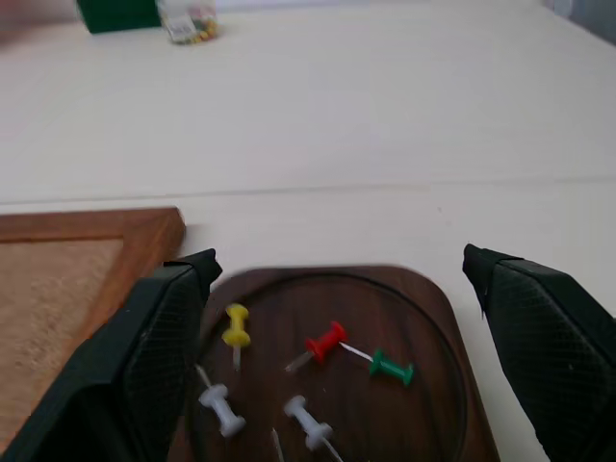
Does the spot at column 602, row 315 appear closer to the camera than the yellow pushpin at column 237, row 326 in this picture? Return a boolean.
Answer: true
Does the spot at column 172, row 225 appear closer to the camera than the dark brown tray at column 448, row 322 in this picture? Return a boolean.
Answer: false
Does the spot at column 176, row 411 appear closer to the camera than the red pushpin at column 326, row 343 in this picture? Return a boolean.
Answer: true
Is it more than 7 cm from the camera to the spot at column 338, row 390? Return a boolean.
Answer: true
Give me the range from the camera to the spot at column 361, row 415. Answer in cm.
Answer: About 11.8 cm from the camera.
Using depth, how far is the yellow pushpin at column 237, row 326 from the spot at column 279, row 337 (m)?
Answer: Approximately 0.016 m.
